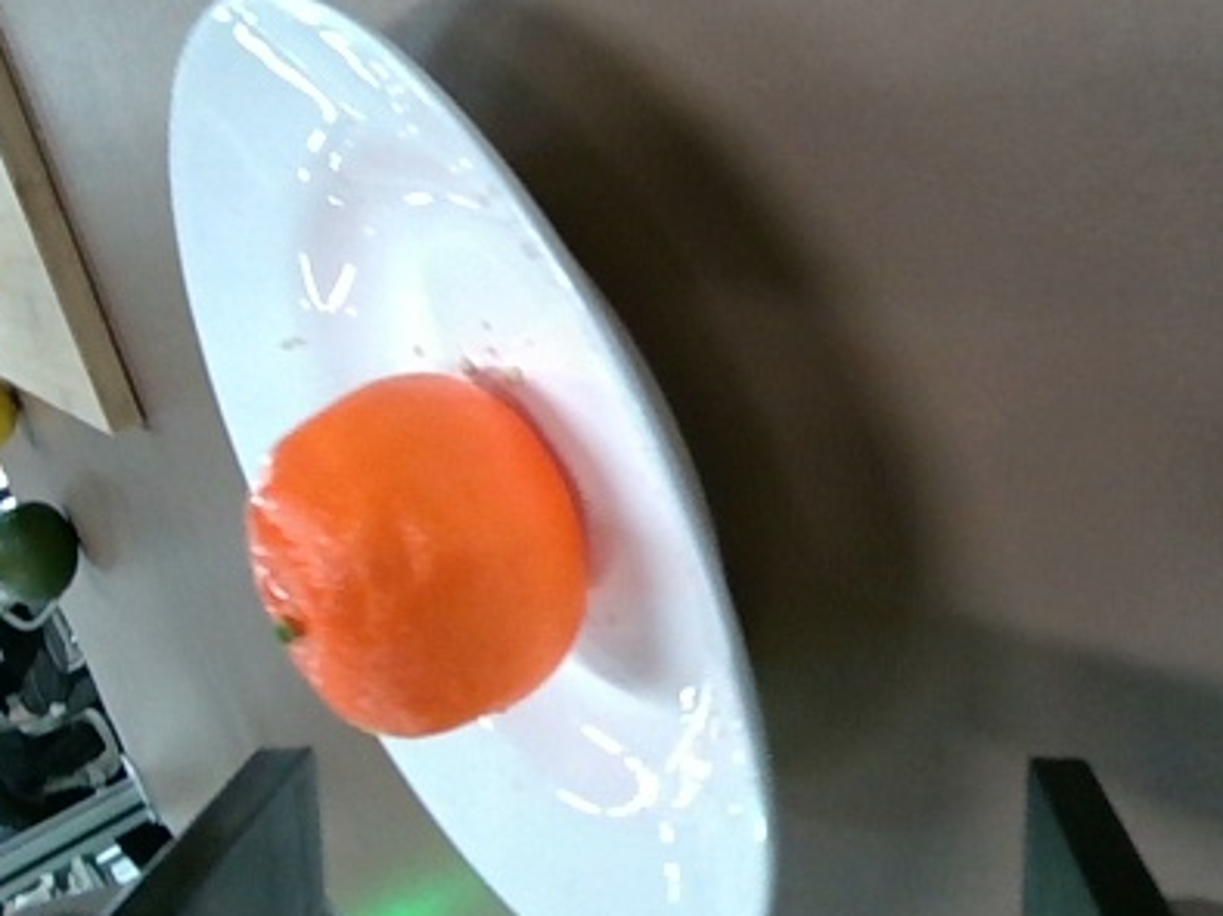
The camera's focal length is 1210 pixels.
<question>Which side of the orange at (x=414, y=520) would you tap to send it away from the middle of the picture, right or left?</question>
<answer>right</answer>
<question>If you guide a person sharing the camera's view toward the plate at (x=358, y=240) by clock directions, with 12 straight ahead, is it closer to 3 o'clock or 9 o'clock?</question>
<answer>9 o'clock</answer>
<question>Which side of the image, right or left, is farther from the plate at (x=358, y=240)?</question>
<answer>right</answer>
